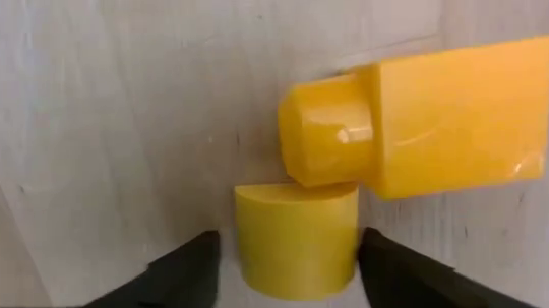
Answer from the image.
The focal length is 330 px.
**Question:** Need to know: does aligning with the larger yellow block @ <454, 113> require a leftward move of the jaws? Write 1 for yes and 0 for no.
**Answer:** 0

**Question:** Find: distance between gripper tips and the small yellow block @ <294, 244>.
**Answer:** About 0.03 m.

